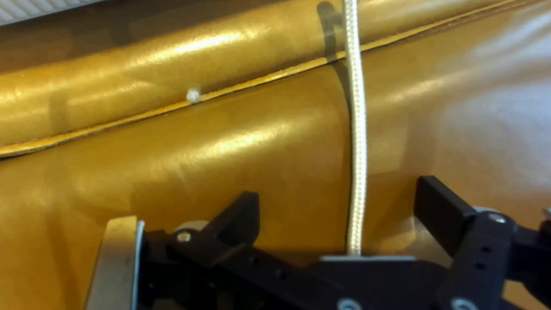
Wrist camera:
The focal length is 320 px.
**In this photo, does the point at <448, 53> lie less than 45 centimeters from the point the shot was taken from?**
Yep

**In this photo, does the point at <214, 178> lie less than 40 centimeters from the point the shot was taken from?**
Yep

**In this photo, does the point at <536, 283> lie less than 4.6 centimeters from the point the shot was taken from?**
Nope

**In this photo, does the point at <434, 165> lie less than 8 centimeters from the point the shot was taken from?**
Nope

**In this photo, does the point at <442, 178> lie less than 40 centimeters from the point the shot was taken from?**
Yep

